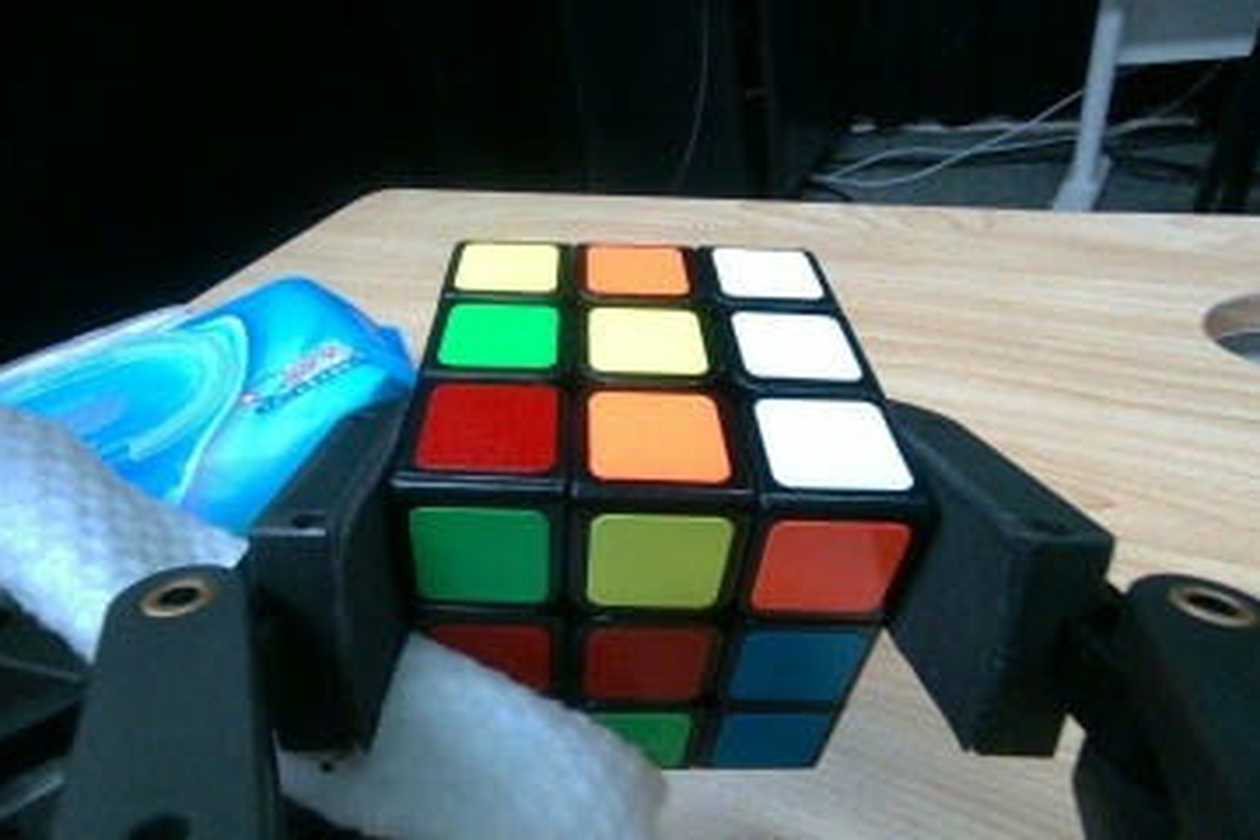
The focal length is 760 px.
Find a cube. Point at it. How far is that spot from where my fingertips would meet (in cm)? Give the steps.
Where the fingertips would meet: pixel (622, 463), depth ≈ 11.2 cm
Cube: pixel (645, 474), depth ≈ 8.0 cm
Ahead = object depth - fingertip depth = 8.0 - 11.2 = -3.2 cm
Right of the fingertips ≈ 0.0 cm
Down from the fingertips ≈ -0.1 cm
Total distance = √(ahead² + right² + down²) = √((-3.2)² + 0.0² + (-0.1)²) = 3.2 cm
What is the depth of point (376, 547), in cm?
7.5
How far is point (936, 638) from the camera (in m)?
0.080
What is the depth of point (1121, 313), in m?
0.279
